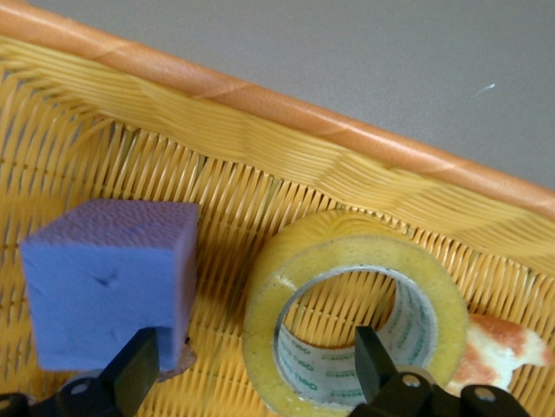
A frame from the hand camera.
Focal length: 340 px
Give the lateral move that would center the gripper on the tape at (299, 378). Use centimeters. right by 2.2
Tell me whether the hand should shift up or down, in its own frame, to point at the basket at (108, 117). up
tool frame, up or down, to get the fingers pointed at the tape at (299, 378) down
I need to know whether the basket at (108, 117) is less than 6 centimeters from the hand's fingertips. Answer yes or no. No
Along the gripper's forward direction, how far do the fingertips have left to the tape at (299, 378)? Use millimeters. 13
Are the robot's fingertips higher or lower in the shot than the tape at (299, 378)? Higher
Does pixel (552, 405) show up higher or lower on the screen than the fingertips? Lower
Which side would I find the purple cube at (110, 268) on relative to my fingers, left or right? left
